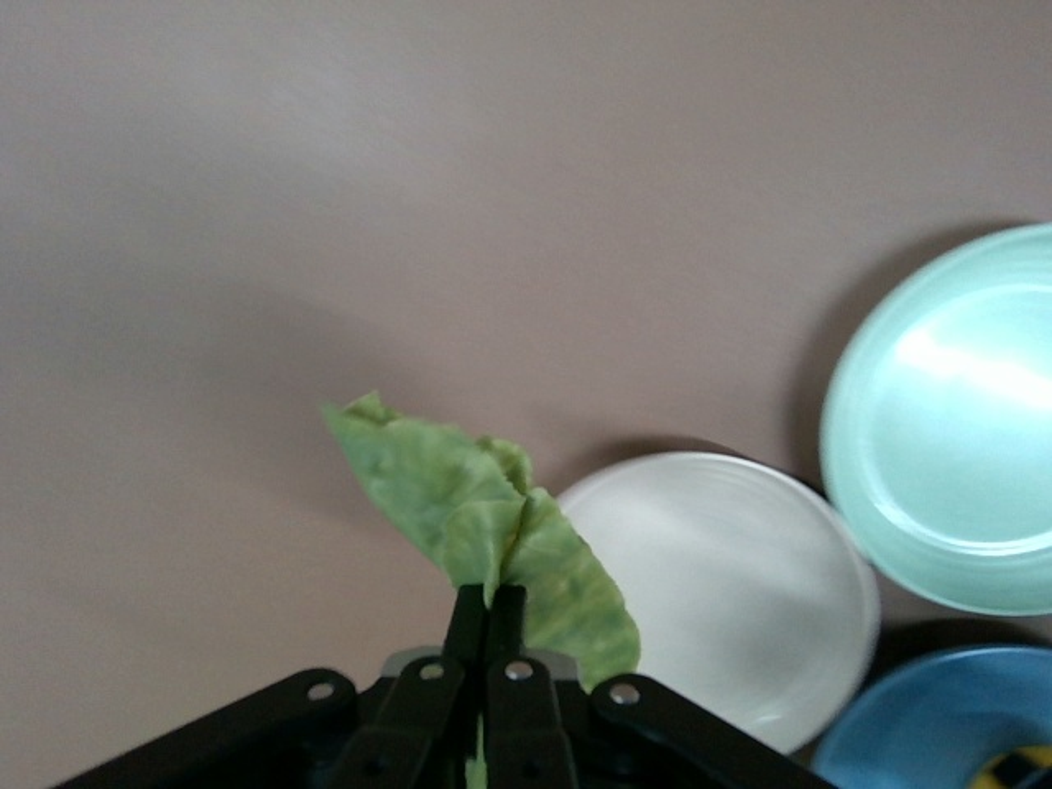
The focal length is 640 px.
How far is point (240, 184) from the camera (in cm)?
34.9
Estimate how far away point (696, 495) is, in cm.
35.1
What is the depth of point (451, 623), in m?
0.143
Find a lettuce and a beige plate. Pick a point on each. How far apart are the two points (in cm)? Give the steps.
Lettuce: pixel (482, 531), depth ≈ 15.3 cm
Beige plate: pixel (724, 584), depth ≈ 36.0 cm
Difference across the image ≈ 14.1 cm
Depth difference = 36.0 − 15.3 = 20.7 cm
Total distance = √(difference across the image² + depth difference²) = √(14.1² + 20.7²) = 25.0 cm
